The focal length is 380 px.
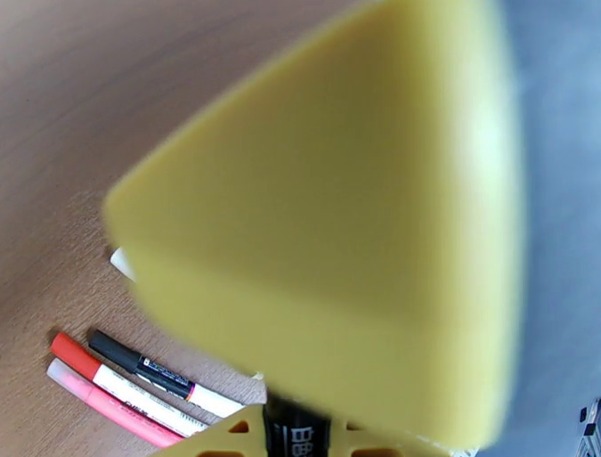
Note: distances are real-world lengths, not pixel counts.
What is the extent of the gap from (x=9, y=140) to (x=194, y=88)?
0.18 meters

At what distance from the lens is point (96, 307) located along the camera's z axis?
23.7 centimetres

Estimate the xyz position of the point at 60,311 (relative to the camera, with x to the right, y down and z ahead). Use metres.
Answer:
(-0.173, 0.059, 0.223)

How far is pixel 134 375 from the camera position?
233 mm

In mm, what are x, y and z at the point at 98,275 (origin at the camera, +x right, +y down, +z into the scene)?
(-148, 34, 244)

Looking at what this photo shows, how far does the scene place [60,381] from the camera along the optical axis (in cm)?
20.0

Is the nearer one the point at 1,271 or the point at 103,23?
the point at 1,271

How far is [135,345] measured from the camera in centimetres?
24.3

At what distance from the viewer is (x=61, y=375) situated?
0.660ft

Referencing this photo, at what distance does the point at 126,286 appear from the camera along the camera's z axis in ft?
0.83

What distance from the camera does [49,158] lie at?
0.25 m

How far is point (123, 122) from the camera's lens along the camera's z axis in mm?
284

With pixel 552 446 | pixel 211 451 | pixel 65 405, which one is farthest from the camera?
pixel 552 446

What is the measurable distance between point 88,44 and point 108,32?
0.03 m

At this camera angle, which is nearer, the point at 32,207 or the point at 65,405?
the point at 65,405

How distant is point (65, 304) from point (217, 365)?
124mm

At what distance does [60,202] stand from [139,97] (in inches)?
4.62

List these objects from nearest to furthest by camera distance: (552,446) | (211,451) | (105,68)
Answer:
(211,451), (105,68), (552,446)

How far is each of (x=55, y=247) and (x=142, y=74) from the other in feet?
0.57

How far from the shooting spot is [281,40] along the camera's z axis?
0.39m

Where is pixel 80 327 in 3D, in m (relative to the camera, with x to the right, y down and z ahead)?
(-0.158, 0.070, 0.227)

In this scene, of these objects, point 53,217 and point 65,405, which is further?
point 53,217
